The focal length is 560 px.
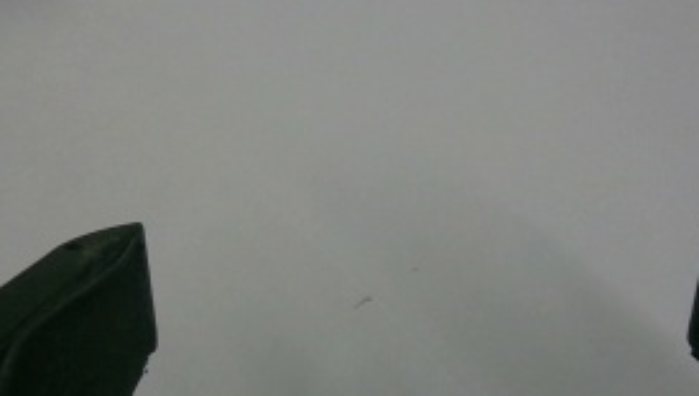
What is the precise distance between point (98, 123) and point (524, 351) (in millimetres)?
178

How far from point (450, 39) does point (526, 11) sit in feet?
0.13

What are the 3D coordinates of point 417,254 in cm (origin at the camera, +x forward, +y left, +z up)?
(17.8, -2.2, -1.8)

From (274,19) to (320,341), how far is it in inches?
6.11

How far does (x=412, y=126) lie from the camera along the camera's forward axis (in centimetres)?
21.1

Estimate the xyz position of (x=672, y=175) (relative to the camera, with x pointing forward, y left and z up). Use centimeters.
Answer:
(18.9, -11.3, 0.8)

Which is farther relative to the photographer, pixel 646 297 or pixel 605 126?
pixel 605 126

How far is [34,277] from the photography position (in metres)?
0.07

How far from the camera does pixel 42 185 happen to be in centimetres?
20.6

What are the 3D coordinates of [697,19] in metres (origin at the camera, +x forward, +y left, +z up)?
(0.236, -0.153, 0.078)

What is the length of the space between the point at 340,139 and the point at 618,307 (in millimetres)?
111

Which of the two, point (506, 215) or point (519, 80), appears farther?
point (519, 80)

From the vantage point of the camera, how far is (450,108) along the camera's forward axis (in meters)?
0.21

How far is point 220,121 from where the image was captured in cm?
21.9

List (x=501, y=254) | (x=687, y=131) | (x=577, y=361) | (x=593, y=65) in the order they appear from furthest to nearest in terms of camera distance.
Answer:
(x=593, y=65), (x=687, y=131), (x=501, y=254), (x=577, y=361)

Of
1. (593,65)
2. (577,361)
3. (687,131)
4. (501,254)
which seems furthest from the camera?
(593,65)

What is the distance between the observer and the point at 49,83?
0.24m

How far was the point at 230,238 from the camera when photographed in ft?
0.61

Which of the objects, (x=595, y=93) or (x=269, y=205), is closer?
(x=269, y=205)

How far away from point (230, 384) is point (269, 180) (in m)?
0.07

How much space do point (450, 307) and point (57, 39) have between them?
0.21m

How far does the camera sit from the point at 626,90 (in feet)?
0.70

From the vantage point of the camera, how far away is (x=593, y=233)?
17.8 cm
